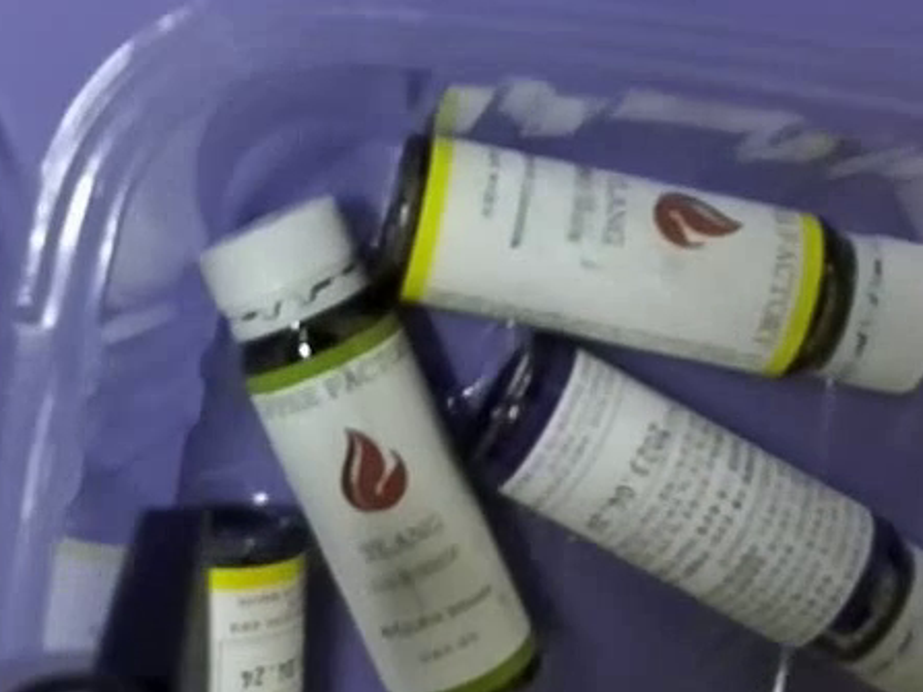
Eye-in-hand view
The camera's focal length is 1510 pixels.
- Which side of the yellow-banded bottle located at [603, 253], right or left in the camera view, faces away from the green-banded bottle located at [389, 517]?
= right
- For the green-banded bottle located at [389, 517] to have a smaller x coordinate than the yellow-banded bottle located at [603, 253], which way must the x-axis increase across the image: right or left?
= right
